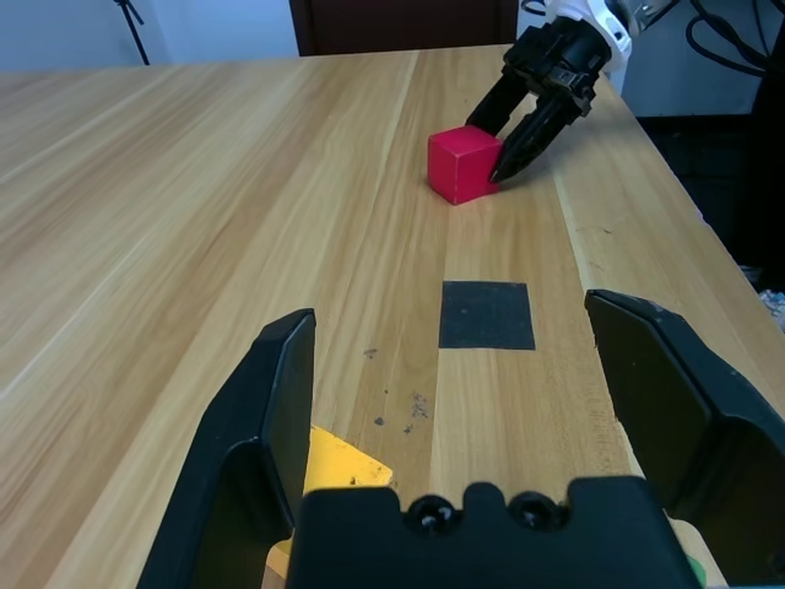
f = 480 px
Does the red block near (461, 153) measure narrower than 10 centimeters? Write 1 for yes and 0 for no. 1
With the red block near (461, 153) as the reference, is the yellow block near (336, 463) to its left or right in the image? left
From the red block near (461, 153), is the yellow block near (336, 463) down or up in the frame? down
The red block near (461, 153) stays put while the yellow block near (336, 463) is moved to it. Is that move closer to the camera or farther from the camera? farther
